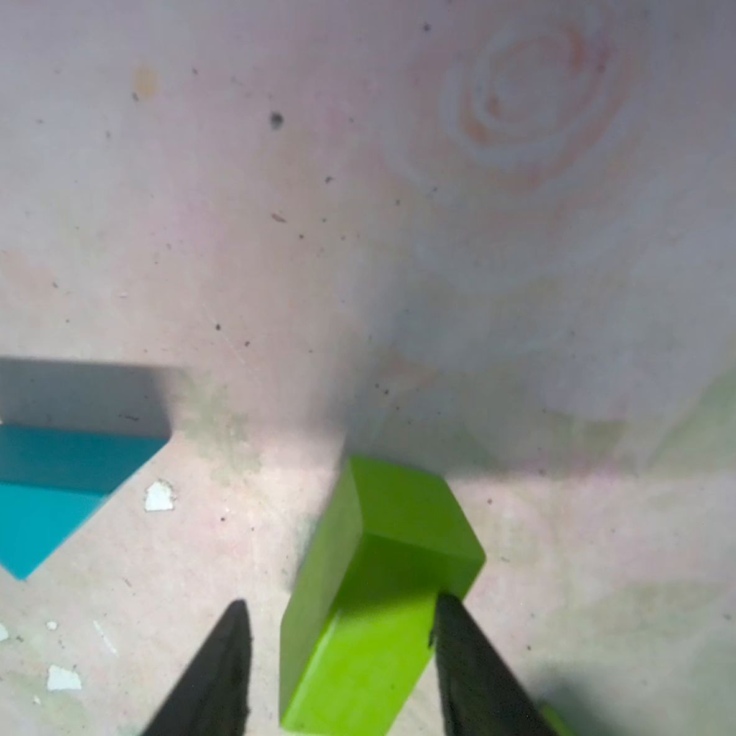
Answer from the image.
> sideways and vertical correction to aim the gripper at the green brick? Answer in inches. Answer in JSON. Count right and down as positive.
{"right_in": 0.5, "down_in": -0.7}
